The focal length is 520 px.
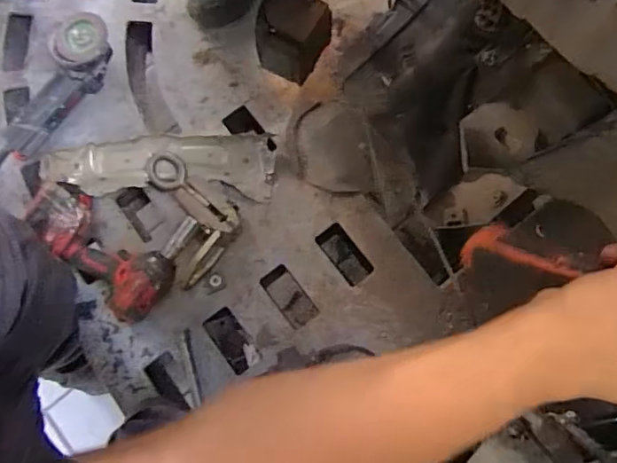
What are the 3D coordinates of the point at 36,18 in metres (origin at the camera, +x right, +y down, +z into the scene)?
(-0.556, -0.436, 1.055)

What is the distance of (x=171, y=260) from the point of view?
87.5 centimetres

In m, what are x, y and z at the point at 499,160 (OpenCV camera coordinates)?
(0.237, -0.089, 0.641)

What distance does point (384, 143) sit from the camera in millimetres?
948

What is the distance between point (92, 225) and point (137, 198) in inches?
5.62

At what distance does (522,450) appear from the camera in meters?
0.421

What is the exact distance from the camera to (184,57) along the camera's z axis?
3.378ft

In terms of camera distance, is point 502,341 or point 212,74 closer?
point 502,341

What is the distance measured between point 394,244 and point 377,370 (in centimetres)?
63.6

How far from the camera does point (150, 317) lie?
91.3cm

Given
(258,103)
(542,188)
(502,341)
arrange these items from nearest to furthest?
(502,341) → (542,188) → (258,103)

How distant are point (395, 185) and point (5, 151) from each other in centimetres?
72.0

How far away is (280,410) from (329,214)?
649mm

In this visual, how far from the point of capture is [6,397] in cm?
54.7

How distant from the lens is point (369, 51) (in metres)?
0.980

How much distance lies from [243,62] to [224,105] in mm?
96

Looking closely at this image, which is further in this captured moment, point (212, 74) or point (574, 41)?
point (212, 74)

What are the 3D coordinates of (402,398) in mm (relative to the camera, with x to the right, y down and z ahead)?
(51, 90, 277)

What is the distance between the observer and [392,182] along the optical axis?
948 millimetres

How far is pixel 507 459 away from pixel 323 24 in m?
0.989

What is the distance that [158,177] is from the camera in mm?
935

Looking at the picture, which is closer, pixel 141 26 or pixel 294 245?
pixel 294 245

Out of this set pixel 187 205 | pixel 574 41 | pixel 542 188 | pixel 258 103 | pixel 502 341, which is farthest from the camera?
pixel 258 103
